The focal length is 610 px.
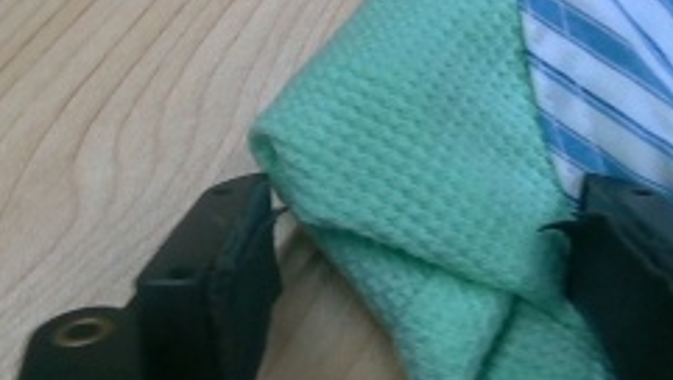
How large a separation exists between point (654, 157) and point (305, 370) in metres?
0.07

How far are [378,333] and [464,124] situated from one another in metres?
0.04

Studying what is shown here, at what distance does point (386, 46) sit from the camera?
99 mm

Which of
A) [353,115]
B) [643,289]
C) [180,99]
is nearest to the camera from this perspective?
[643,289]

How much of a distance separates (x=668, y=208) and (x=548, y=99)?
0.03m

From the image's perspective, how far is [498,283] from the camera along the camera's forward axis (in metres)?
0.09

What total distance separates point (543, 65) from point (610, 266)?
0.04 m

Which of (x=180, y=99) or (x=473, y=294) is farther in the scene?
(x=180, y=99)

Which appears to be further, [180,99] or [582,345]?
[180,99]

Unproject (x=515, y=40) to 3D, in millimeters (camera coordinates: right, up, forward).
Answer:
(29, 24, 99)

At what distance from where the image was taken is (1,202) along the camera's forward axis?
0.386ft

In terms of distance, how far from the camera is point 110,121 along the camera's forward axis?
0.12 metres

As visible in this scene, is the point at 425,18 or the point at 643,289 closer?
the point at 643,289

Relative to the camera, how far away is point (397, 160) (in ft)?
0.30

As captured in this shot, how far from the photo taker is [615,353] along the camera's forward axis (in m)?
0.08

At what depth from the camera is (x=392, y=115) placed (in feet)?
0.30

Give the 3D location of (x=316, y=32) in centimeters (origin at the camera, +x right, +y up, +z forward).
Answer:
(-0.4, 3.2, 12.8)

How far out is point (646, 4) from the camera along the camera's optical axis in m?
0.10

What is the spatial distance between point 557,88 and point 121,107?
3.24 inches

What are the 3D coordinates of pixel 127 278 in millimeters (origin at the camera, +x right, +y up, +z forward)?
(-37, -16, 111)

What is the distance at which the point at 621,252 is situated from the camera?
0.08 m

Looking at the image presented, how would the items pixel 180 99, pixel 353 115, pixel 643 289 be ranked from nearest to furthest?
pixel 643 289 < pixel 353 115 < pixel 180 99

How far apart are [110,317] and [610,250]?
0.06m
